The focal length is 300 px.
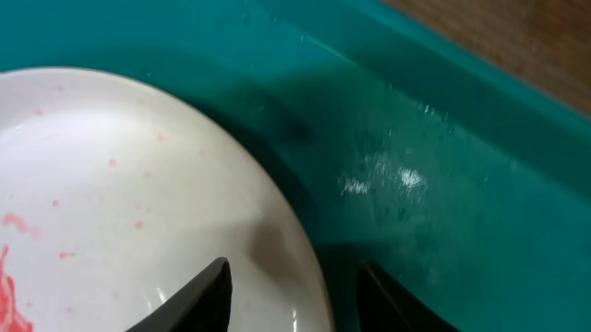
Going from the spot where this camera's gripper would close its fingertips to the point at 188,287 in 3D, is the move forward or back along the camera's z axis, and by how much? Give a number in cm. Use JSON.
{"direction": "back", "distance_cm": 2.2}

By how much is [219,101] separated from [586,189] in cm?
12.8

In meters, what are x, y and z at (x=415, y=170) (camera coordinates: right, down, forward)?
(0.043, 0.002, 0.106)

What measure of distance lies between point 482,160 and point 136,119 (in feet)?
0.410

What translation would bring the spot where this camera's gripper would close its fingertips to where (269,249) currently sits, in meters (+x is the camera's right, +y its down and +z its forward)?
(-0.008, -0.005, 0.011)

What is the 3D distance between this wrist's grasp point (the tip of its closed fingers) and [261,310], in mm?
24

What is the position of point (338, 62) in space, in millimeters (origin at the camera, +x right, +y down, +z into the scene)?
(16, -37, 108)

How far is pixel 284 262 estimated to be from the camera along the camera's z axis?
0.106 m

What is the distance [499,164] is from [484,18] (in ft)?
0.170

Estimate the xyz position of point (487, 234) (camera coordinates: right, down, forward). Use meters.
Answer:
(0.068, 0.025, 0.105)

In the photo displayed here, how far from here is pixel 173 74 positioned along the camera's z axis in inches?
4.49

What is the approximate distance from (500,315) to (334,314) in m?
0.059

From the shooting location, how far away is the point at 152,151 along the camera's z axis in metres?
0.111

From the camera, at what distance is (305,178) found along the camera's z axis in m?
0.109

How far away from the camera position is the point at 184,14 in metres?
0.112

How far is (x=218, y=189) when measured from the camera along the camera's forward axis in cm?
10.6

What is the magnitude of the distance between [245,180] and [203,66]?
0.153 feet

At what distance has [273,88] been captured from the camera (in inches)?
4.34

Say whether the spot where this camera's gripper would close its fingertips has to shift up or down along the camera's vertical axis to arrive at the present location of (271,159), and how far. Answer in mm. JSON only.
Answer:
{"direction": "up", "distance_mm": 37}

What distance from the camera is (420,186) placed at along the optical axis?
10.6cm

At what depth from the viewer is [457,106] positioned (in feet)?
0.332

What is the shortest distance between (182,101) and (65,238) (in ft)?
0.245

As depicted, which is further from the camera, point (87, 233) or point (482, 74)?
point (87, 233)

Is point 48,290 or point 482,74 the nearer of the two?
point 482,74
